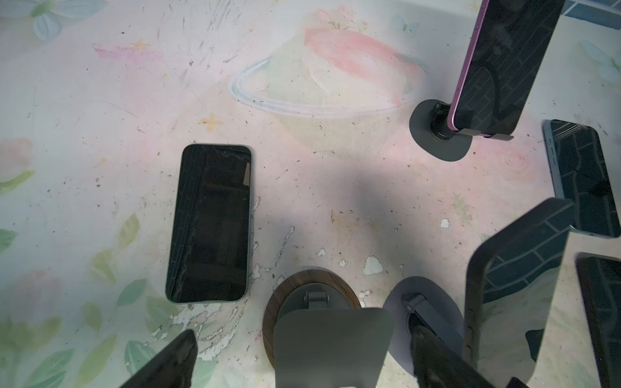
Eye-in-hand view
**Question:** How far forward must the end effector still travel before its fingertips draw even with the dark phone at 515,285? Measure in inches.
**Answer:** ~0.8 inches

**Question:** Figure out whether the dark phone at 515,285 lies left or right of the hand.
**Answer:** right

